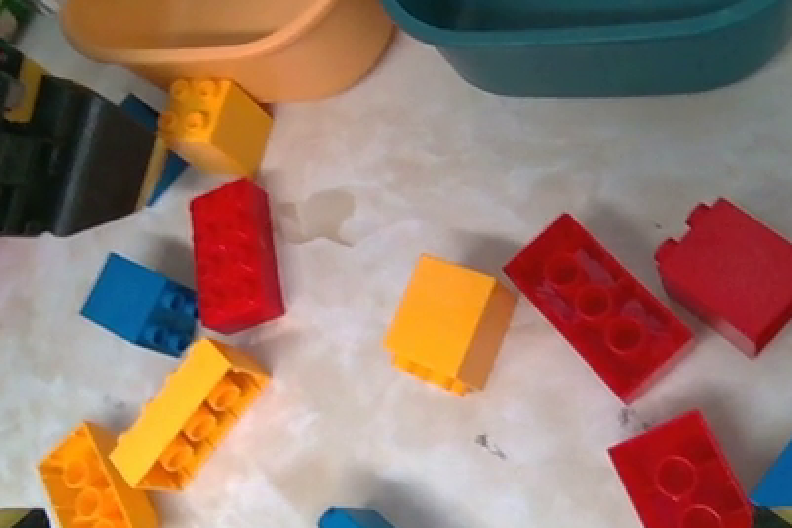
Question: To keep a napkin apart from the small red plastic brick at (682, 487), which side of the photo, left or right, should it be placed on?
A) left
B) right
Answer: A)

Question: Suppose the red lego at (621, 329) stays put and the yellow-orange lego at (453, 315) is blown toward it. Would the yellow-orange lego at (453, 315) drift to the right in the photo?
A) no
B) yes
Answer: B)

Question: Suppose someone pokes the red lego at (621, 329) so it slides left in the picture; does it go away from the centre or toward the centre of the frame?
A) away from the centre
B) toward the centre
Answer: B)

Question: Which would a vertical shutter slit moving right-to-left across the frame expose last, the small red plastic brick at (682, 487) or the yellow-orange lego at (453, 315)?
A) the yellow-orange lego
B) the small red plastic brick
Answer: A)

